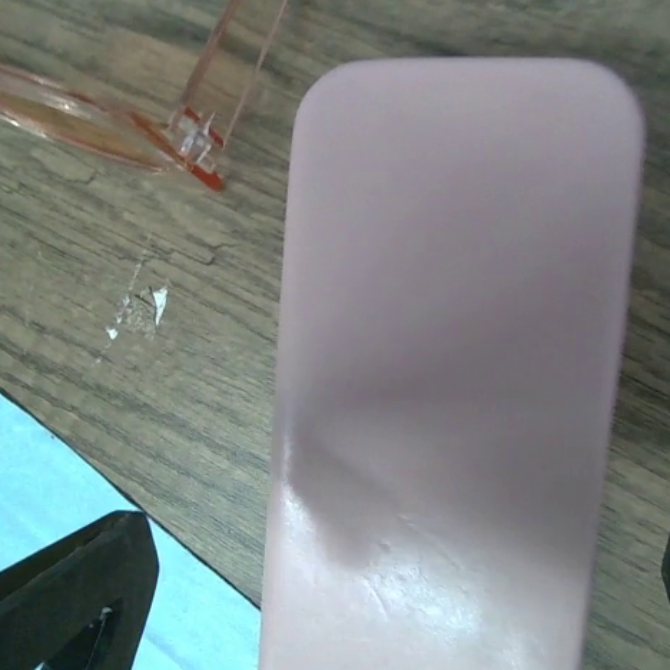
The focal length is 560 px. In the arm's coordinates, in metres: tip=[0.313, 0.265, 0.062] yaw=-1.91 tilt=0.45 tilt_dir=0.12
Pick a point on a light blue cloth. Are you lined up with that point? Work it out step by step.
Light blue cloth: at (20, 490)
Where the gripper would land: (427, 513)
Offset right in the picture: about -0.134 m
Offset up in the picture: about -0.014 m (as if seen from straight overhead; perspective puts the point's pixel above the landing spot)
Picture right, in the arm's axes = (cos(yaw), sin(yaw)) = (cos(-1.91), sin(-1.91)) = (-0.333, -0.943)
Picture up, in the arm's axes = (-sin(yaw), cos(yaw)) = (0.943, -0.333)
Move = offset right * picture right + offset up * picture up = -0.134 * (-0.333, -0.943) + (-0.014) * (0.943, -0.333) = (0.031, 0.131) m
Target = tip + move = (0.313, 0.265) + (0.031, 0.131) = (0.344, 0.396) m
Distance to move = sqrt(0.031^2 + 0.131^2) = 0.135 m
Lined up (within 0.02 m)? 0.135 >= 0.02, so no
